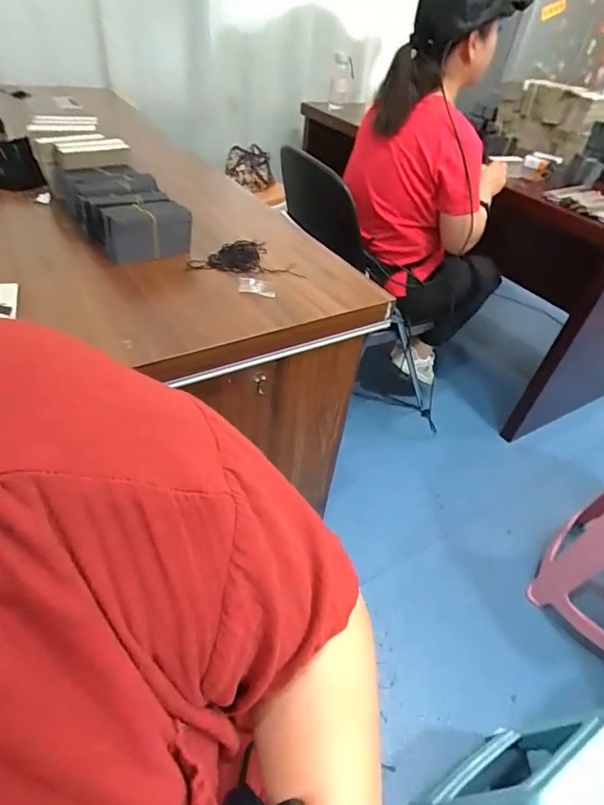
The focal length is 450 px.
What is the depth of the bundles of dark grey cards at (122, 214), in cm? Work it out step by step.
Opposite edges: (68, 213), (191, 214)
Real size ≈ 21.9 cm
Size in pixels = √((191 − 68)² + (214 − 213)²) = 123 px
Depth = focal length × real size / size in pixels = 450 × 21.9 / 123 = 80.1 cm
